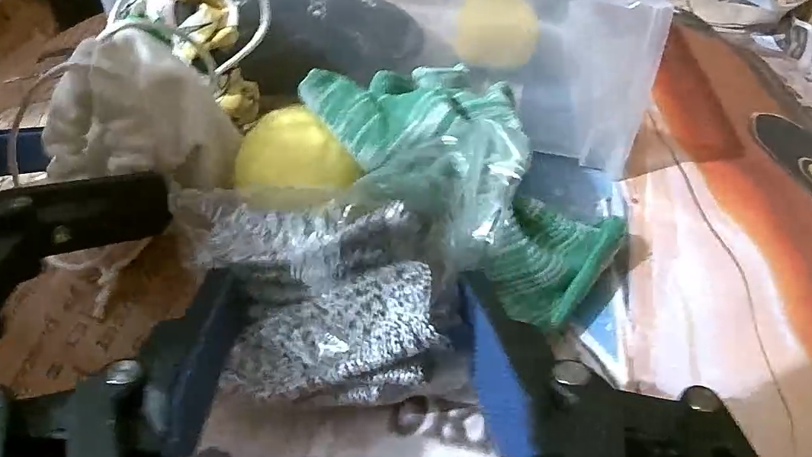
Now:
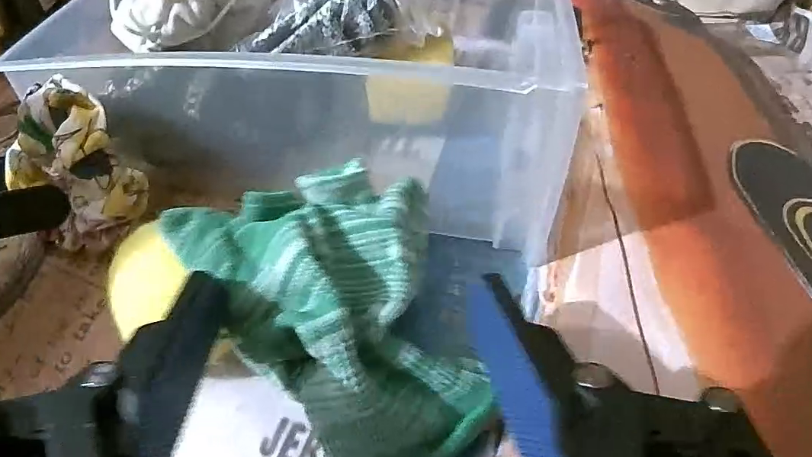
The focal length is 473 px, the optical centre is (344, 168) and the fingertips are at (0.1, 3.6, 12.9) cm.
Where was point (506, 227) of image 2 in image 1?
[594, 140]
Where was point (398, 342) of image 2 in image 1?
[526, 197]
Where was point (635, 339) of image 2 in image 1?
[709, 234]
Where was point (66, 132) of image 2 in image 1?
[192, 26]
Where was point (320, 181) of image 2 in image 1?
[436, 71]
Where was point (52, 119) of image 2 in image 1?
[175, 15]
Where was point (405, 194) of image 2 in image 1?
[507, 93]
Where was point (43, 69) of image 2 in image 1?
out of view
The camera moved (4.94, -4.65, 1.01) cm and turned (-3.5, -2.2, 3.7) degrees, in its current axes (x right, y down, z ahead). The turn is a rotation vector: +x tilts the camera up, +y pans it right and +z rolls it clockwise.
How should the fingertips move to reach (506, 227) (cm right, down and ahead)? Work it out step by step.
Match in image 1: (594, 140)
Lens distortion: large, but it has little effect on this depth
Corrected for the turn = (594, 140) rotated by (3.5, 2.2, -3.7) degrees = (616, 93)
Shift in y = 93 - 227 = -134 px
Pixels from centre = 93 - 168 = -75 px
Depth = (focal length · move down - pixels from centre · move ahead) / shift = (473 · (-4.65) - (-75) · 1.01) / (-134) = (-2199.45 - (-75.75)) / (-134) = -2123.7 / (-134) = 15.8 cm
Right of the camera ≈ 5.7 cm
Down from the camera ≈ 2.1 cm
From the fingertips = (right, down, depth) - fingertips = (5.7, 2.1, 15.8) - (0.1, 3.6, 12.9) = (5.6, -1.5, 2.9) cm
Between the fingers? no
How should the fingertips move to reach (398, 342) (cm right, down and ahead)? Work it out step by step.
Match in image 1: (526, 197)
Lens distortion: small
Corrected for the turn = (526, 197) rotated by (3.5, 2.2, -3.7) degrees = (548, 156)
Shift in y = 156 - 342 = -186 px
Pixels from centre = 156 - 168 = -12 px
Depth = (focal length · move down - pixels from centre · move ahead) / shift = (473 · (-4.65) - (-12) · 1.01) / (-186) = (-2199.45 - (-12.12)) / (-186) = -2187.33 / (-186) = 11.8 cm
Right of the camera ≈ 1.4 cm
Down from the camera ≈ 4.6 cm
From the fingertips = (right, down, depth) - fingertips = (1.4, 4.6, 11.8) - (0.1, 3.6, 12.9) = (1.3, 1.0, -1.1) cm
Between the fingers? yes
